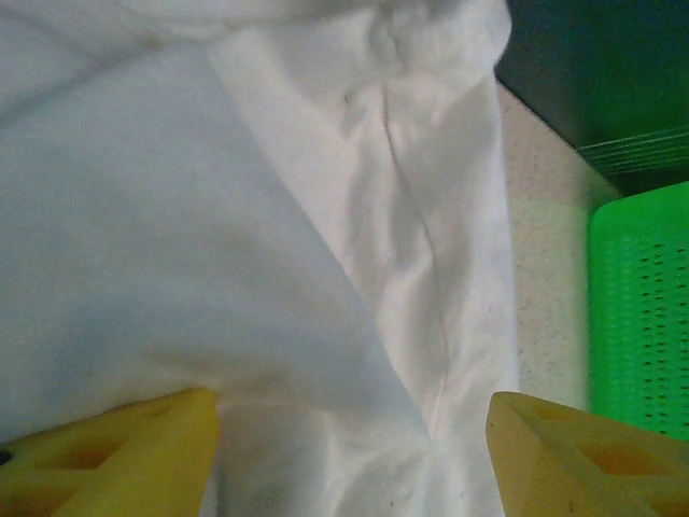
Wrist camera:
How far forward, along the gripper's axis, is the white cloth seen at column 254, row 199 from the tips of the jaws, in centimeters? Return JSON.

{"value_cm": 4.3}

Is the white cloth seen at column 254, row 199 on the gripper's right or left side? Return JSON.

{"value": "left"}

